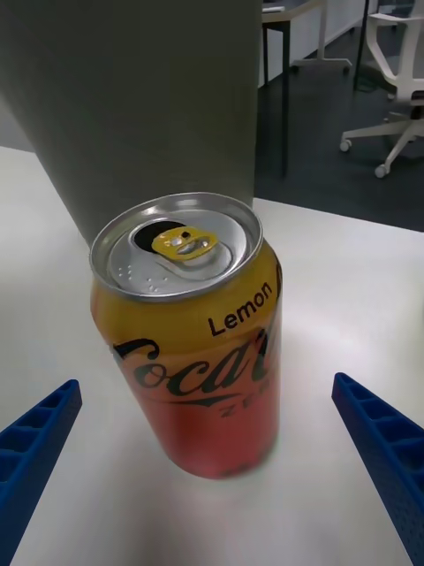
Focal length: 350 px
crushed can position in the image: Not in frame
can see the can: YES
